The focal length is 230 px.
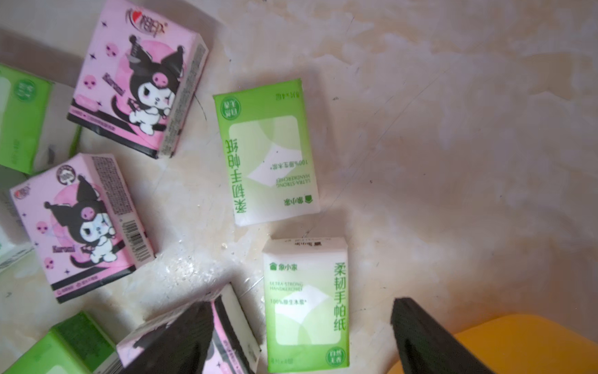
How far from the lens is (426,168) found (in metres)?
0.161

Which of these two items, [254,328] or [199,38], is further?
[254,328]

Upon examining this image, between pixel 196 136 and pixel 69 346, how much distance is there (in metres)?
0.147

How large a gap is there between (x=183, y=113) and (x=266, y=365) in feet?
0.588

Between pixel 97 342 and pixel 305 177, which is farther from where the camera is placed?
pixel 97 342

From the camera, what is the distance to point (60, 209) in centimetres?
13.6

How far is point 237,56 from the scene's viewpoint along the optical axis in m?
0.156

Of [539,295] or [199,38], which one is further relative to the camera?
[539,295]

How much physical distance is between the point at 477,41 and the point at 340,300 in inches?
7.25

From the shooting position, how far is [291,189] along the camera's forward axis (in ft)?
0.440

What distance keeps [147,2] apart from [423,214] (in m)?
0.232

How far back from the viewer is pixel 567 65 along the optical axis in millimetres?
157

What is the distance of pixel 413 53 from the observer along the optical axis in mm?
157

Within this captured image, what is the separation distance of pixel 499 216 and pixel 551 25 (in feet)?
0.406

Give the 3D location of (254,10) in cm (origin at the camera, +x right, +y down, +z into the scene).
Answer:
(-3.0, -11.0, 15.5)

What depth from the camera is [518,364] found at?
121 mm

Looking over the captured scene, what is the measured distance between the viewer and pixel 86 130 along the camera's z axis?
0.160 m

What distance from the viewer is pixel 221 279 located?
0.166 metres

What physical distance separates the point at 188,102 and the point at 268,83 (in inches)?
2.16

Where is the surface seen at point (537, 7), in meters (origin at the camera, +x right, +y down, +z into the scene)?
(0.160, -0.112, 0.155)

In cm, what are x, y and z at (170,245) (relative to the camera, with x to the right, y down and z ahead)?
(-9.2, 3.9, 16.4)
